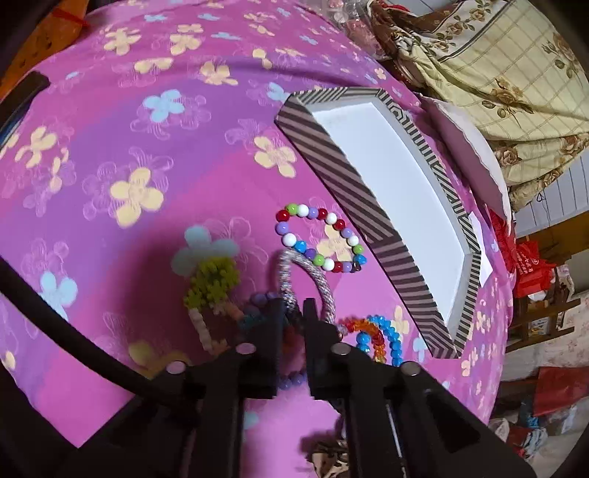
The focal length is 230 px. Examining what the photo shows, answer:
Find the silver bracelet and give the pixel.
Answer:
[313, 274]

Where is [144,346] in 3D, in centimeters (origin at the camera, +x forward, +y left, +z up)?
(10.0, 8.7, -5.8)

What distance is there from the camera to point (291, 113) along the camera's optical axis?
0.171 m

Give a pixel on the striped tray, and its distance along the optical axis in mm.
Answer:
(331, 172), 183 mm

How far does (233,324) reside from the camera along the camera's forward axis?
12.9 centimetres

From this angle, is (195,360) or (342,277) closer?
(195,360)

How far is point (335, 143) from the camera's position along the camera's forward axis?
0.533 ft

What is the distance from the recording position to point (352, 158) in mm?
227

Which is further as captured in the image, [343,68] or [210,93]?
[343,68]

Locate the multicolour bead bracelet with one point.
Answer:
[318, 239]

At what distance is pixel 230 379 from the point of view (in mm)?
63

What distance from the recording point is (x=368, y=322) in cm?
16.8

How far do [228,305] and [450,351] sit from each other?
24.4 centimetres

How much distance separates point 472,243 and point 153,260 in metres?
0.451

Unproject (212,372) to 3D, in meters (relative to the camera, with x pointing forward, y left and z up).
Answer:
(0.066, 0.029, -0.043)

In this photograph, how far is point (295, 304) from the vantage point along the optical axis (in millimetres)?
143

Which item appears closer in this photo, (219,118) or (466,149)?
(219,118)

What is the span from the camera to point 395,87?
1.419ft

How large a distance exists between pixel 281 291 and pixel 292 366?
0.176ft

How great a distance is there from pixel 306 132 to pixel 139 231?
148 millimetres
